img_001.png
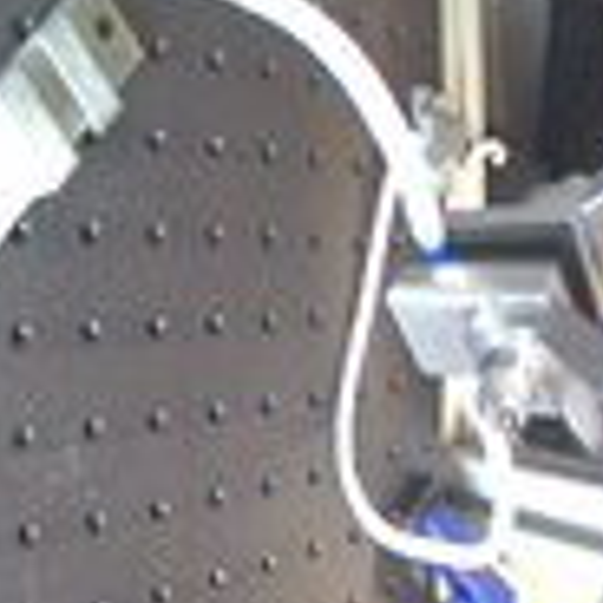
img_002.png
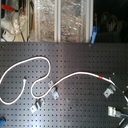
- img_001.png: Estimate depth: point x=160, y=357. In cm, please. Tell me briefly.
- Looks like 24.6 cm.
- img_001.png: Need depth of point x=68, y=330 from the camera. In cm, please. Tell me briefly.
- Looks like 22.3 cm.
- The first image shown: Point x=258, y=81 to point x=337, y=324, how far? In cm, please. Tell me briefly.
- roughly 8.6 cm
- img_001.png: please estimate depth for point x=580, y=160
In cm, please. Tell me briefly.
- Roughly 87.3 cm from the viewpoint.
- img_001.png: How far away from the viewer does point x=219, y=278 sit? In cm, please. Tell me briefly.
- It's about 26.1 cm away.
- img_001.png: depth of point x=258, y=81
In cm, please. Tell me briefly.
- The camera is 27.0 cm from point x=258, y=81.
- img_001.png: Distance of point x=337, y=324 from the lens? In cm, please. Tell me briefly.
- Maybe 30.2 cm.
